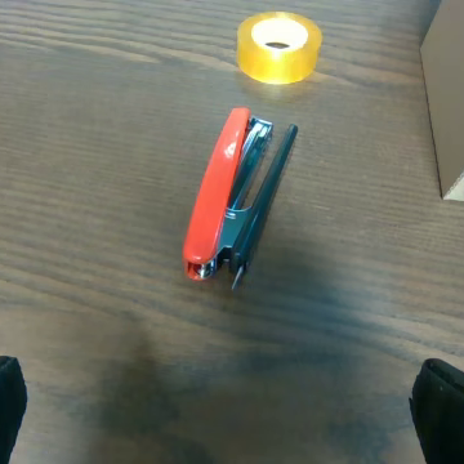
What is the 3D position of the red stapler relative to the camera, given as x, y, z in cm with axes x right, y down, z forward? Answer: 0.5, -0.3, 19.7
Work out the vector from the gripper's fingertips to the yellow tape roll, giving x, y, z in cm along the camera axes x right, y down, z forward. Answer: 4.4, -16.7, 18.7
